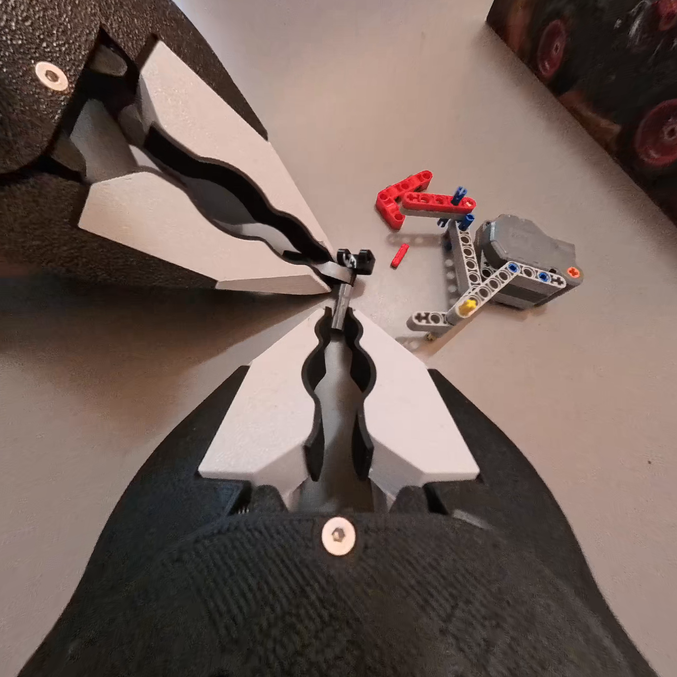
**Question:** what is distance of the dark set box at 604,73 to the camera
In mm, please.
**Answer:** 182 mm

**Question:** depth of the red L-beam at 392,205
In mm, please.
**Answer:** 169 mm

**Question:** Compared with the yellow pin at 468,306, is the black connector at 357,260 closer to the camera? Yes or no?
**Answer:** No

**Question:** What distance separates the surface at 565,251 from the camera, in mm?
**Answer:** 147 mm

